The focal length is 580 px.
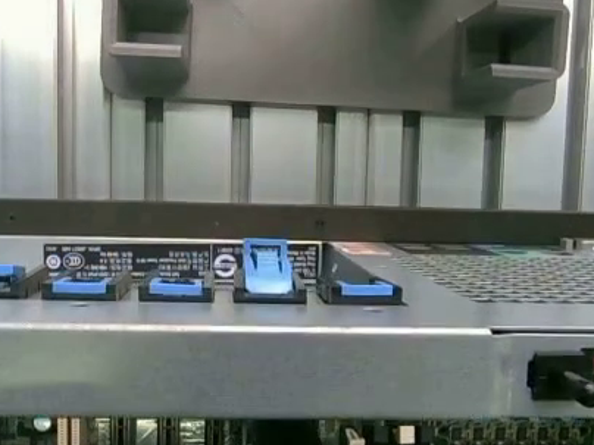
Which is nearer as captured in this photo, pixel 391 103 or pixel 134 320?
pixel 134 320

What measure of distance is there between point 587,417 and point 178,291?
83mm

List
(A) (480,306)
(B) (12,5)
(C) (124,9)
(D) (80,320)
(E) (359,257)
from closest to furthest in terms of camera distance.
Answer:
(D) (80,320) < (A) (480,306) < (E) (359,257) < (C) (124,9) < (B) (12,5)

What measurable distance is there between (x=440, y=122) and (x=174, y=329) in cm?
21.1

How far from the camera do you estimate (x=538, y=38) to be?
0.24m

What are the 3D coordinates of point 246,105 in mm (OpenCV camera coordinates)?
(-24, -54, 267)

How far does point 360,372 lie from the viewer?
10.3 centimetres

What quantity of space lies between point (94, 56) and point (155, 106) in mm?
35

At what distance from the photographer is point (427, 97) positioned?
0.27 metres

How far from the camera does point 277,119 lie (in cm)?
26.9

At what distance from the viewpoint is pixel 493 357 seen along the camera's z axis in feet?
0.35

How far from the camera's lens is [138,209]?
0.25 meters

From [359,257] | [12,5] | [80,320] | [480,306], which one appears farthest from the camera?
[12,5]

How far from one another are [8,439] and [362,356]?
0.21 meters

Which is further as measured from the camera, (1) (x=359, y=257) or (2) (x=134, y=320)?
(1) (x=359, y=257)

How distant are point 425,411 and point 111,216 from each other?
0.587ft

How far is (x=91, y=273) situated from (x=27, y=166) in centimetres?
5.9

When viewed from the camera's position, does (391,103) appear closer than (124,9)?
No

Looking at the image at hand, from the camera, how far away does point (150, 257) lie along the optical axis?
248mm

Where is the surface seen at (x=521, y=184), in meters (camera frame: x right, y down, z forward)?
(0.107, -0.018, 0.285)

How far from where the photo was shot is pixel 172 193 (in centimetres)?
26.5

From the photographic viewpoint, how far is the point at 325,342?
0.336 ft

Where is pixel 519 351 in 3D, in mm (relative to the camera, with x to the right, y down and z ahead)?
(40, 24, 108)
